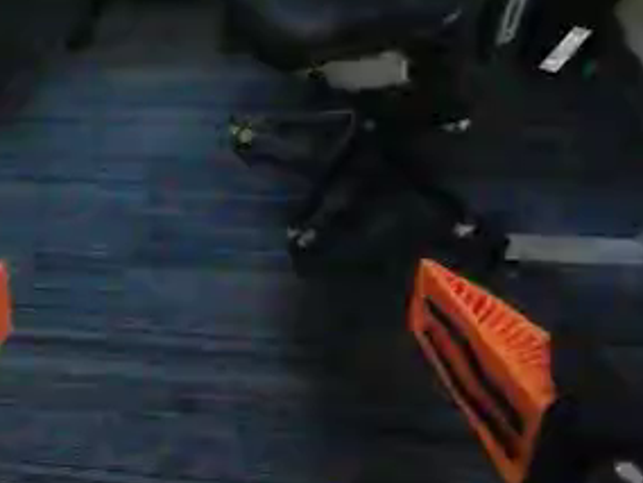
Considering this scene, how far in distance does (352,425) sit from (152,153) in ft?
2.670

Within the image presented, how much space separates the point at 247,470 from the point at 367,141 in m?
0.773

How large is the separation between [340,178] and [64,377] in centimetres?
78.5

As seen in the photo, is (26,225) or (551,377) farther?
(26,225)

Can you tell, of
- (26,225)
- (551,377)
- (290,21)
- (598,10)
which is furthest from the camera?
(598,10)

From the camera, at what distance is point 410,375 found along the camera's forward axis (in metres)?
1.104

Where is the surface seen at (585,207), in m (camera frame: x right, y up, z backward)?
(0.600, 0.092, -1.434)

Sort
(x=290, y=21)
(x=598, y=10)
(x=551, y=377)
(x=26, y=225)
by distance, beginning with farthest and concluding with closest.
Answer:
(x=598, y=10)
(x=26, y=225)
(x=290, y=21)
(x=551, y=377)

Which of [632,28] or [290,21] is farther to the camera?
[632,28]

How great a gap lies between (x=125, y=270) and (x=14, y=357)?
28.0 cm

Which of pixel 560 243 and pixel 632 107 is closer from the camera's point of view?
pixel 560 243

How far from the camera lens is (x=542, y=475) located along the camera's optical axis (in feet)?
0.451

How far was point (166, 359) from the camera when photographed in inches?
41.26

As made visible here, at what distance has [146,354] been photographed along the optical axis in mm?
1047

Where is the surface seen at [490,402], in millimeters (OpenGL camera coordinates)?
(40, -39, -156)

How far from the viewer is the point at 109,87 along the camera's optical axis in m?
1.540

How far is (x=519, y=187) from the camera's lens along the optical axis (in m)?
1.452

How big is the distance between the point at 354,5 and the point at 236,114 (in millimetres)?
683

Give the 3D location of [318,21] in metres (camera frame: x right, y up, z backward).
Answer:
(-0.004, 0.360, -0.864)

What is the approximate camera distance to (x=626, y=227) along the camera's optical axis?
1412 mm

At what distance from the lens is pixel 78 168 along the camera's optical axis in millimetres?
1316

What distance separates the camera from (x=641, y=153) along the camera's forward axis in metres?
1.572

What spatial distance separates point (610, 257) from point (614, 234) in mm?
188
